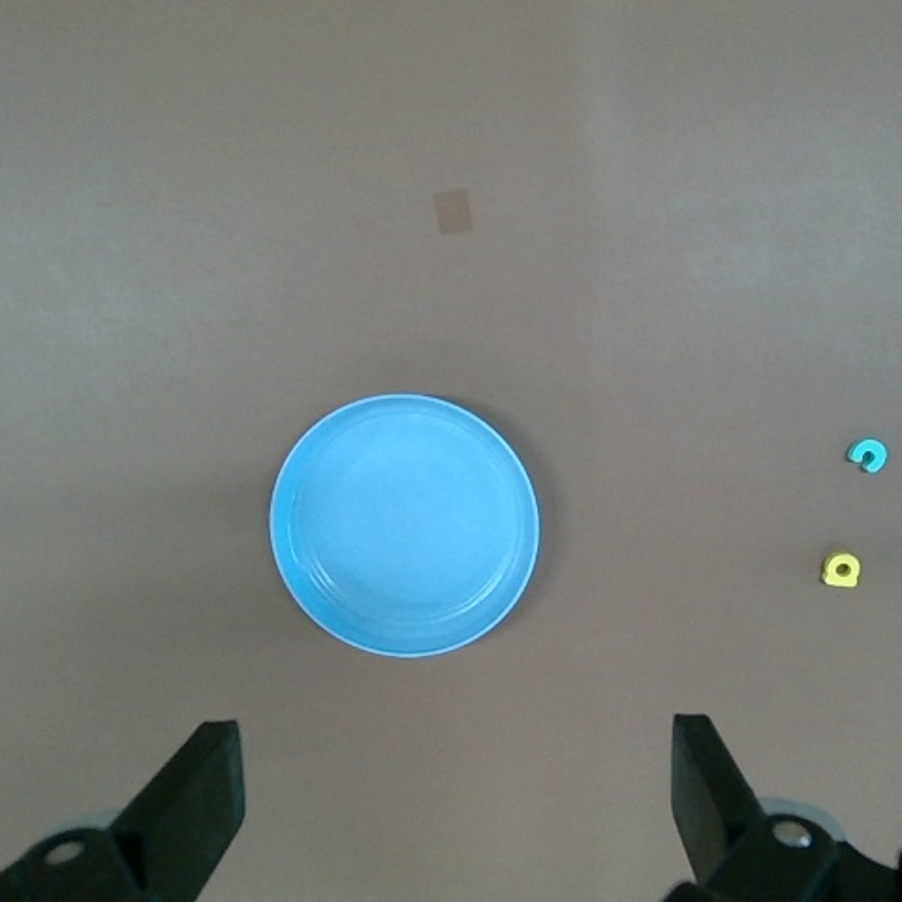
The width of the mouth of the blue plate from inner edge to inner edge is 18.8 cm.
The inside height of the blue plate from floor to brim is 1.8 cm.
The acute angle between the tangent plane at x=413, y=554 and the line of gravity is 89 degrees.
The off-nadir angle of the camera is 10 degrees.
